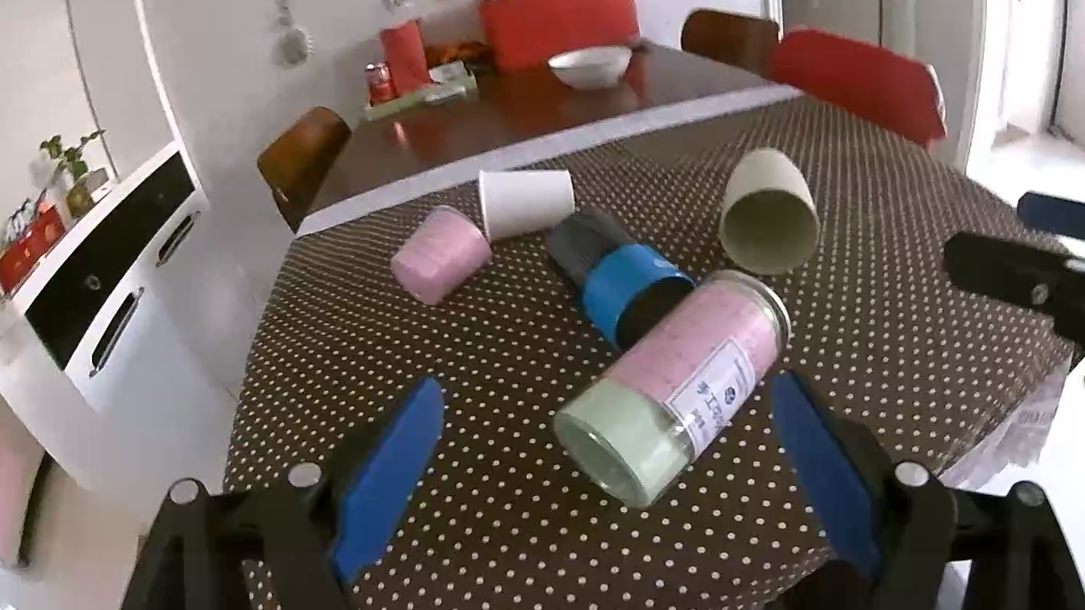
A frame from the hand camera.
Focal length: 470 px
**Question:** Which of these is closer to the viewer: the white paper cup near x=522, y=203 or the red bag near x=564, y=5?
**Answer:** the white paper cup

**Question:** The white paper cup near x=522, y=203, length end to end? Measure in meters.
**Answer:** 0.090m

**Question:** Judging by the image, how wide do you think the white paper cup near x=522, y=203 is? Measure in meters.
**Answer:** 0.060m

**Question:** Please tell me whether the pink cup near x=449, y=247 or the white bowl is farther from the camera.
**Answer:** the white bowl

